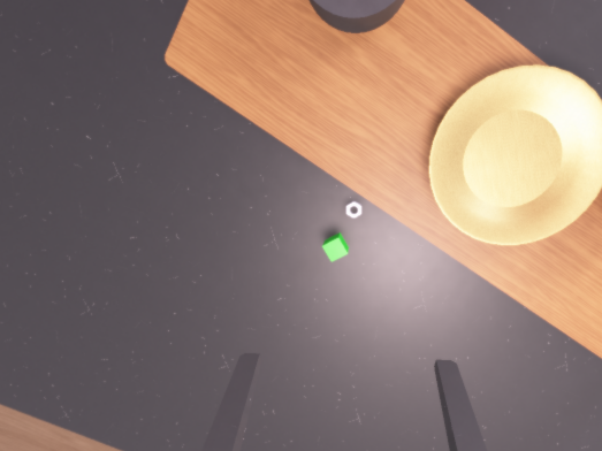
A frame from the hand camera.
Between the point at (228, 357) and the nut seen at (353, 204), the object deeper in the scene is the point at (228, 357).
Between the point at (88, 124) and the point at (4, 267), the object deeper in the scene is the point at (4, 267).
Between the point at (30, 376) and the plate seen at (522, 154), the object deeper in the scene is the point at (30, 376).
Between the point at (47, 307) and the block seen at (335, 246), the object deeper in the scene is the point at (47, 307).
The distance from the camera to the point at (466, 230) is 35 cm.
